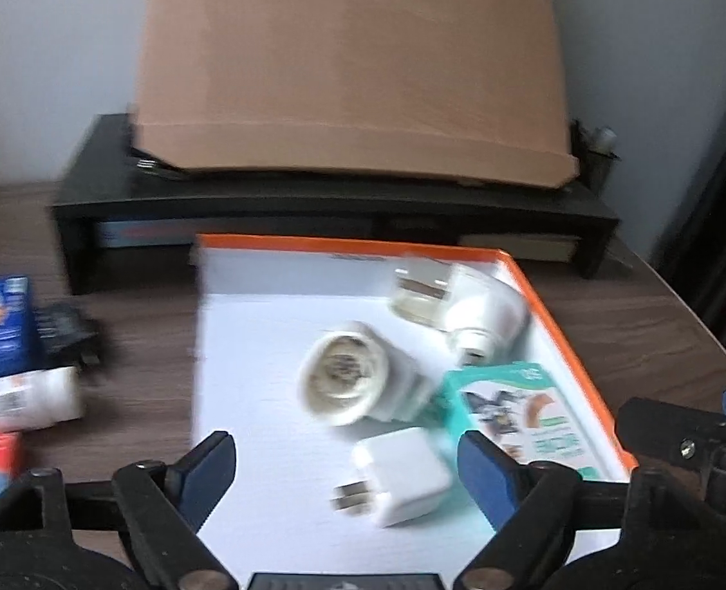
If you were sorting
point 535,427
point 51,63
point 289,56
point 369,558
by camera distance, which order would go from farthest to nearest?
1. point 51,63
2. point 289,56
3. point 535,427
4. point 369,558

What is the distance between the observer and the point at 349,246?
0.331 meters

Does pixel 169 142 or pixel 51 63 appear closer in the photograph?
pixel 169 142

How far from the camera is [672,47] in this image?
54.1cm

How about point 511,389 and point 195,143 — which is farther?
point 195,143

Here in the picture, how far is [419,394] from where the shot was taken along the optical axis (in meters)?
0.252

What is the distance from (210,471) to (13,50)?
1.583 feet

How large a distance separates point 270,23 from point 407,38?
4.42 inches

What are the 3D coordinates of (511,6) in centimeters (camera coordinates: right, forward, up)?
(14.4, 38.8, 28.1)

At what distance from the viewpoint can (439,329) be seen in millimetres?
333

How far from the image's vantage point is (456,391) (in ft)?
0.849

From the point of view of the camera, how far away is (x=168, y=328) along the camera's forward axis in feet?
0.979

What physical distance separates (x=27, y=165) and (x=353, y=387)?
0.439 meters

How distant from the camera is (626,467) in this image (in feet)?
0.719

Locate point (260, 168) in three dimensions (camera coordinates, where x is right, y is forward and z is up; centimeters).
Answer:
(-6.9, 31.8, 8.7)

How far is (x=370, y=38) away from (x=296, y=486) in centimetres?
32.9

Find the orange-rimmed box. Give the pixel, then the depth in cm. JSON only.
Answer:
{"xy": [264, 363], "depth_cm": 28.9}

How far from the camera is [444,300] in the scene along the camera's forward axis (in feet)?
1.044
